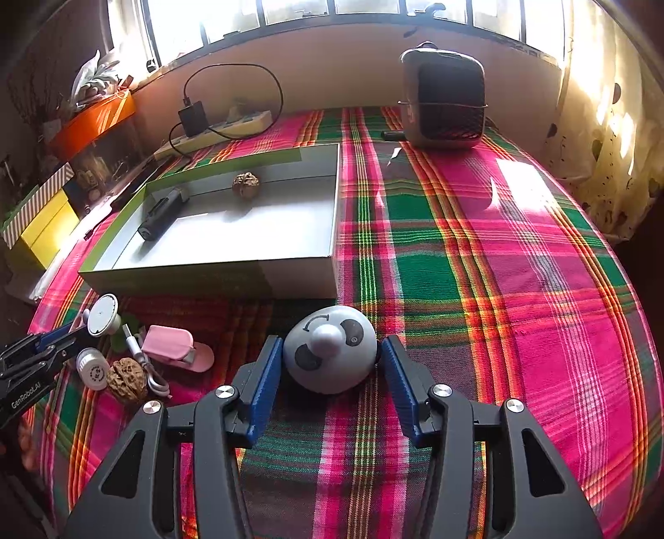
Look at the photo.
1. Find the depth of the spot at (478, 450).
(a) 13 inches
(b) 8 inches
(c) 3 inches
(d) 5 inches
c
2. Guess how far the spot at (416, 180) is from the lens.
(a) 9 inches
(b) 5 inches
a
3. Let me know the depth of the spot at (433, 152).
(a) 11 inches
(b) 23 inches
(c) 49 inches
a
4. Estimate the distance between the camera and the spot at (461, 235).
(a) 7 inches
(b) 12 inches
a
5. What's the z-distance of the spot at (210, 246) from the camera?
(a) 4 inches
(b) 17 inches
(c) 8 inches
(d) 2 inches
c
6. How much distance separates the camera from the spot at (198, 130)?
(a) 16 inches
(b) 30 inches
(c) 106 inches
(d) 56 inches
a
7. How far is the spot at (198, 130) to the spot at (416, 180)?
(a) 8 inches
(b) 17 inches
b
